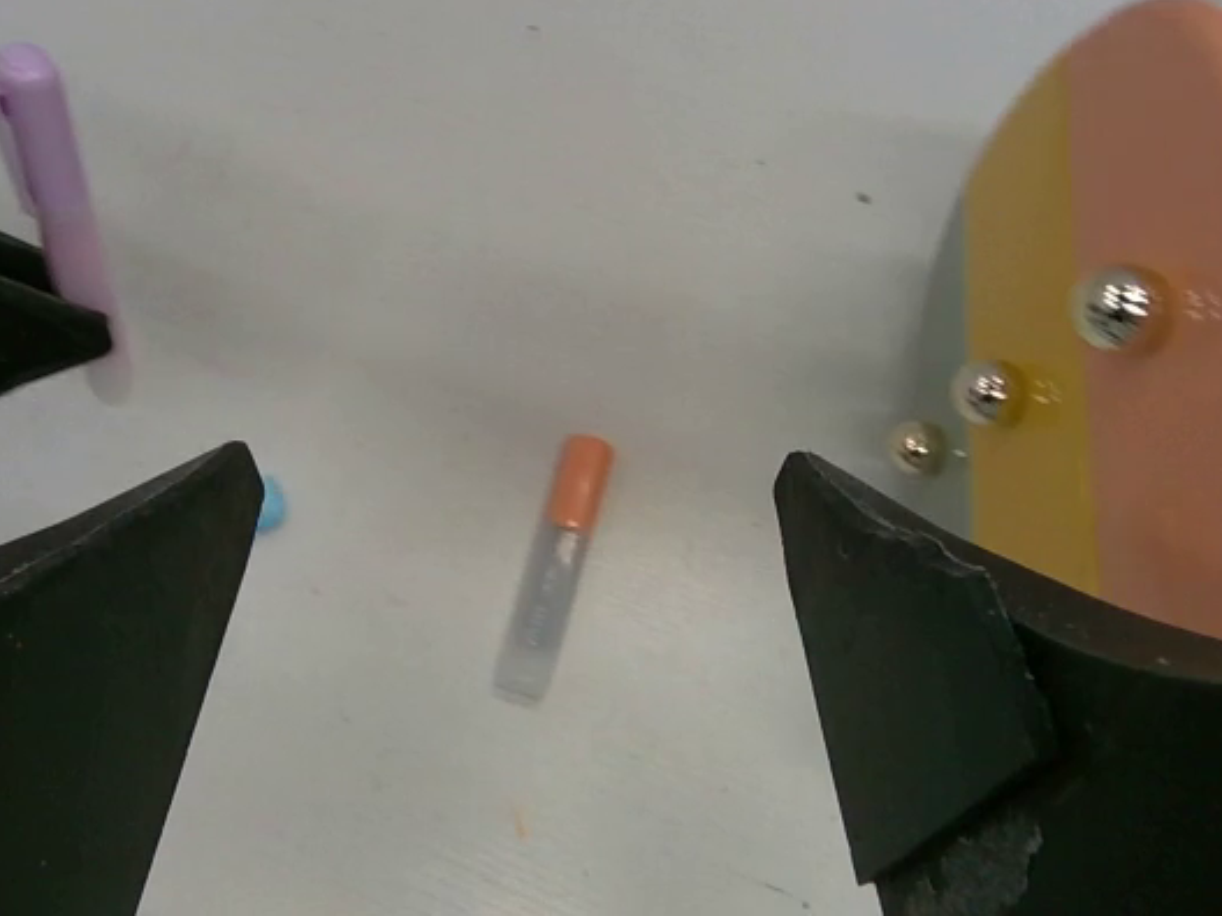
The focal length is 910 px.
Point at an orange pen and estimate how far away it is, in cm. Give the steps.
Position in the image: (559, 546)
Endpoints: (516, 698), (593, 438)
Apparent size = √((593 - 516)² + (698 - 438)²) = 271 px
Actual size ≈ 12.1 cm
Distance = focal length · actual size / apparent size = 910 · 12.1 / 271 = 40.6 cm
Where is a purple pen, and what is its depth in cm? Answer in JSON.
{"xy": [24, 93], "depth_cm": 23.5}
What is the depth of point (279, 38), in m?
0.53
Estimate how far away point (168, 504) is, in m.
0.12
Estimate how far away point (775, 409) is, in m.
0.44
